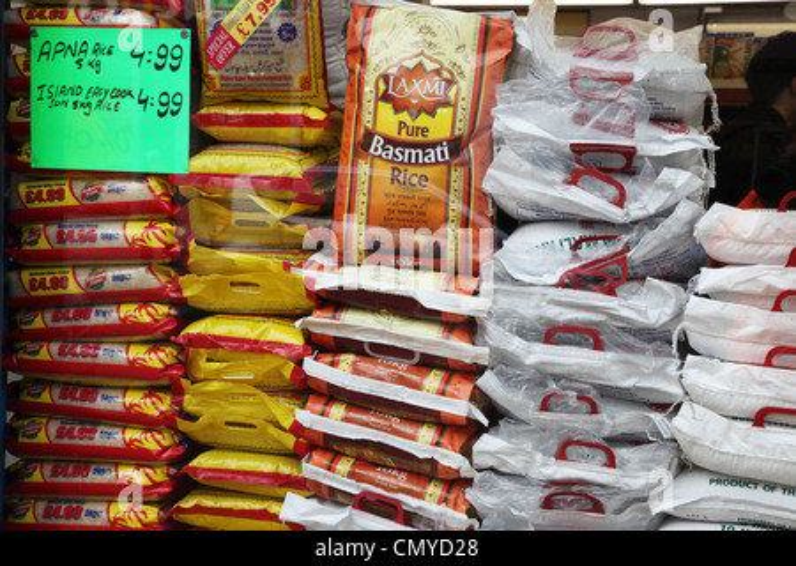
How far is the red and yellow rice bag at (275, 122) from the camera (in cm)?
195.7
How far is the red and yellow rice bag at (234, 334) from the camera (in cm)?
197.6
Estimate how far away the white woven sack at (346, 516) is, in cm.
185.4
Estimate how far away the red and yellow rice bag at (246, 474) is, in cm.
199.3
